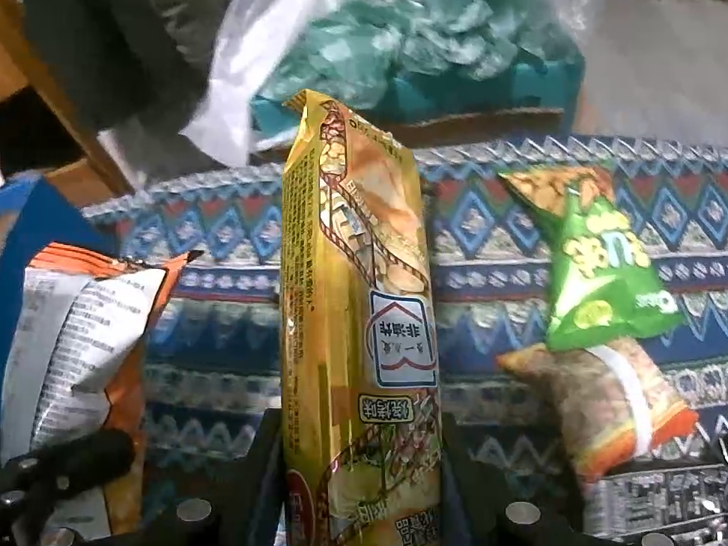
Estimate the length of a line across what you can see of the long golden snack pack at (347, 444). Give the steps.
Actual size ≈ 3.8 cm
Edge pixels: (283, 448), (444, 440)
Apparent size = √((444 - 283)² + (448 - 440)²) = 161 px
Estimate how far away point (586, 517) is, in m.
0.192
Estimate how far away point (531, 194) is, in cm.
26.3
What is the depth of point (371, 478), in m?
0.094
